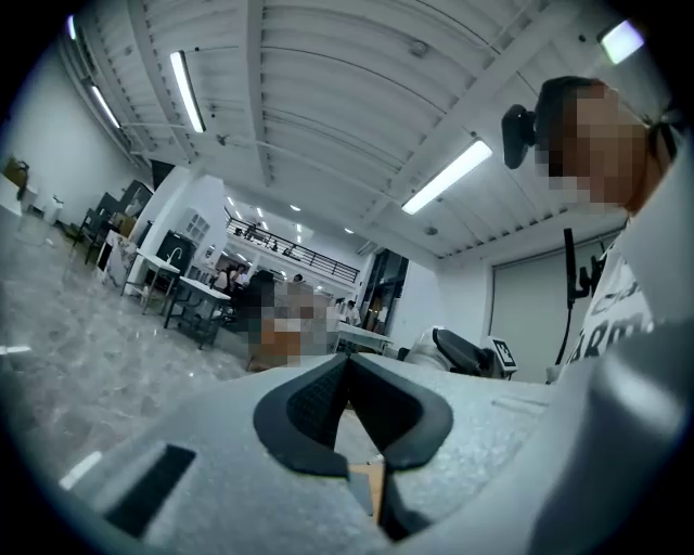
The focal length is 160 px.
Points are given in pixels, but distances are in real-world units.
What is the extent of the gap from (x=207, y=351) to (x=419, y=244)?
388.0cm

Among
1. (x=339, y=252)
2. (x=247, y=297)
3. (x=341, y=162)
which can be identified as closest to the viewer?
(x=341, y=162)

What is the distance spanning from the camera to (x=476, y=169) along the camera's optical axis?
1.275 metres

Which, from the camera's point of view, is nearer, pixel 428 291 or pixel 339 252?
pixel 428 291

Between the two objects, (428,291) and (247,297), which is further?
(428,291)

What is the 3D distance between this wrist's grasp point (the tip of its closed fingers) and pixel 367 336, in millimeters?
3394

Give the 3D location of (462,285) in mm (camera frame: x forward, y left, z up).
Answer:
(2554, -2026, -213)

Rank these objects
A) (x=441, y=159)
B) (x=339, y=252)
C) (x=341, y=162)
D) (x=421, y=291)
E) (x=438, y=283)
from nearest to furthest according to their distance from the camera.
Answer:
1. (x=441, y=159)
2. (x=341, y=162)
3. (x=438, y=283)
4. (x=421, y=291)
5. (x=339, y=252)

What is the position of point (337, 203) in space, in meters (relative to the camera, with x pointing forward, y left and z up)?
(2.685, 0.185, 1.222)

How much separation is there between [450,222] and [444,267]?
3.988 feet

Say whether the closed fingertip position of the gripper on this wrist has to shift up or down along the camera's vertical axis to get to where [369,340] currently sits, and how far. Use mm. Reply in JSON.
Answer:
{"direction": "down", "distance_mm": 1421}

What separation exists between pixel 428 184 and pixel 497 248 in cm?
170.8

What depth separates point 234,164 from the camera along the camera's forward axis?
2.235 metres

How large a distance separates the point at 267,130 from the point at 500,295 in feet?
13.306

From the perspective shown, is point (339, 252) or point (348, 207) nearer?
point (348, 207)

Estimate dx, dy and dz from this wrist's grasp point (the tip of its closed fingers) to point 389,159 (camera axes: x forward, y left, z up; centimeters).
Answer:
(150.6, -46.5, 135.9)

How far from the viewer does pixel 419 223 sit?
97.24 inches

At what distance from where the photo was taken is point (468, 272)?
250.5cm

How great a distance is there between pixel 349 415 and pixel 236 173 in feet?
13.418

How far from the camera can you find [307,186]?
2.490 metres

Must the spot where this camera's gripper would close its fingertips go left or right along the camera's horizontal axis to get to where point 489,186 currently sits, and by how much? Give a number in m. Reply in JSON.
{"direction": "right", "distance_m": 1.587}

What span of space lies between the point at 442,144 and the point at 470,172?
0.448m

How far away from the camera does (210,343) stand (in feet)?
6.153

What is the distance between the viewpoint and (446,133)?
1009 millimetres

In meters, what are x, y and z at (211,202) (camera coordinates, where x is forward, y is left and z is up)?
(3.588, 3.849, 2.023)

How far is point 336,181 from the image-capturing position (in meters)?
2.205

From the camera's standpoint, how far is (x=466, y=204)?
68.51 inches
